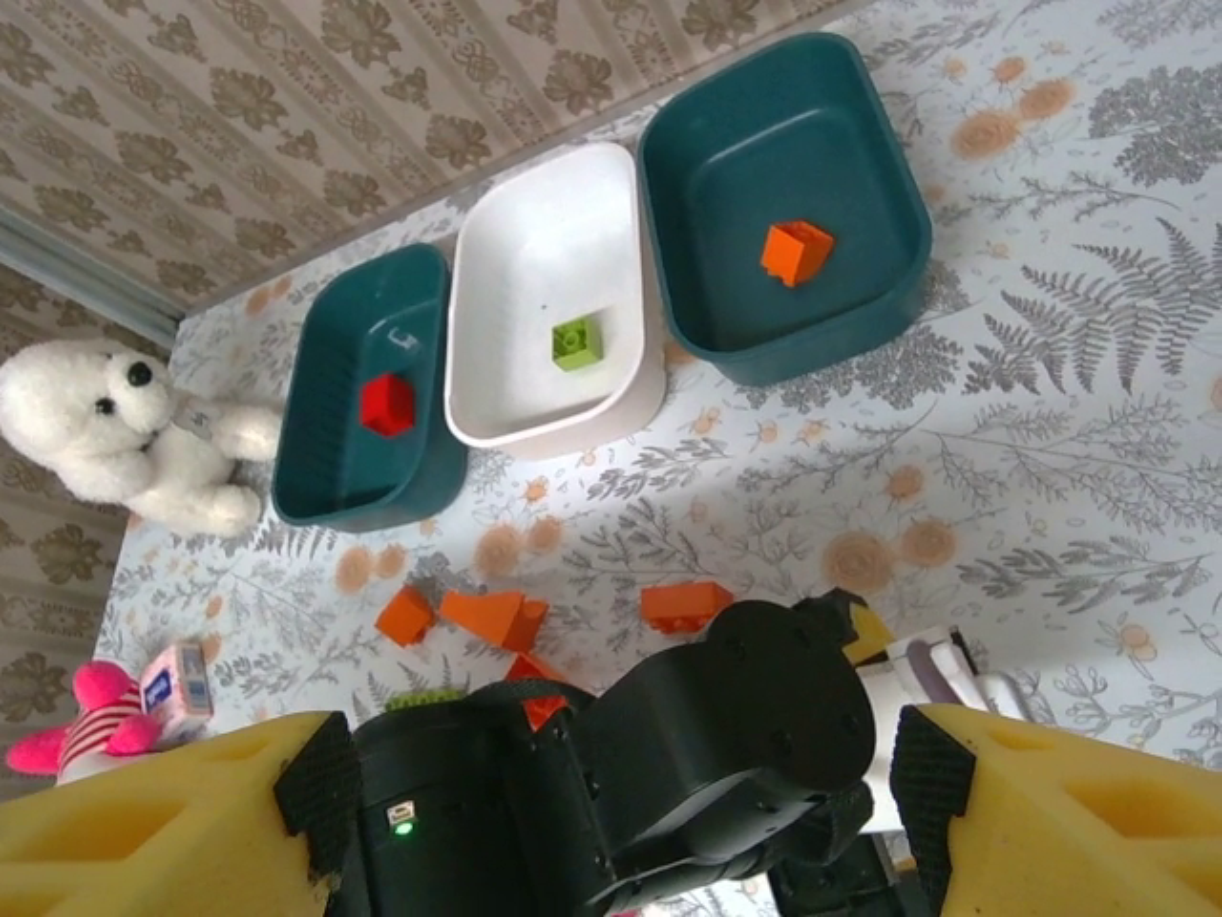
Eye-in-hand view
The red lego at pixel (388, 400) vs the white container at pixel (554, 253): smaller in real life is the red lego.
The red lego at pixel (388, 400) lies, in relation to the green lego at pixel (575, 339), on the left side of it in the image.
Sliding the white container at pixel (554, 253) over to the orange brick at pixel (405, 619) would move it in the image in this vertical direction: down.
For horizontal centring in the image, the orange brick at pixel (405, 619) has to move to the right.
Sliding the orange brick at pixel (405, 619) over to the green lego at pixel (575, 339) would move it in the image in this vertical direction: up.
